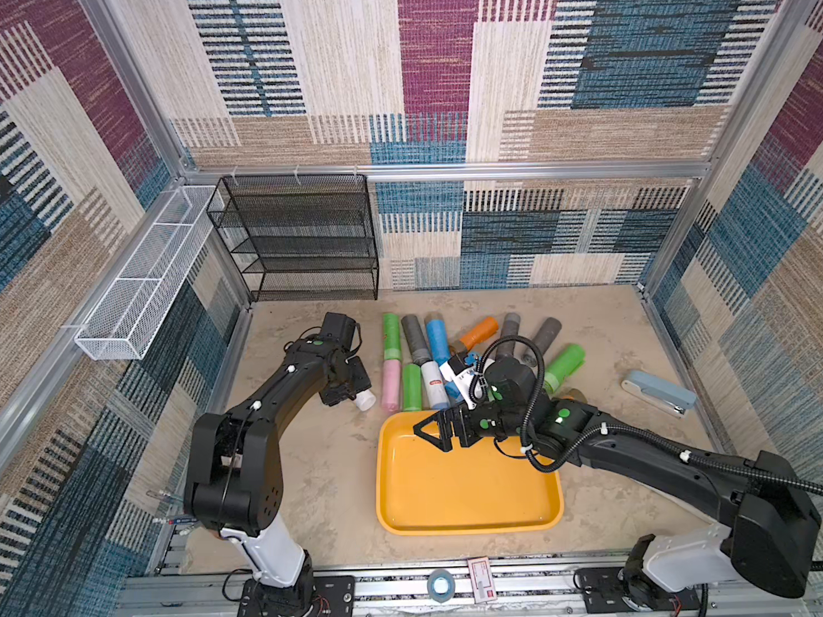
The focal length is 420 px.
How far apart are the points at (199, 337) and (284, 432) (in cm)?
61.7
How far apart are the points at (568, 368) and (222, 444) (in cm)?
79.3
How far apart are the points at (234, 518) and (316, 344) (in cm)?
28.7
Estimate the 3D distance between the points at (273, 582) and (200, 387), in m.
0.592
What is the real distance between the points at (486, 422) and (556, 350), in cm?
50.0
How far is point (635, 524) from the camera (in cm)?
82.9
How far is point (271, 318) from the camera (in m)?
1.187
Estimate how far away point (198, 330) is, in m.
1.026
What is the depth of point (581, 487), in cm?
87.5
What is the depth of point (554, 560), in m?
0.814
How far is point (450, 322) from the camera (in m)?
1.163
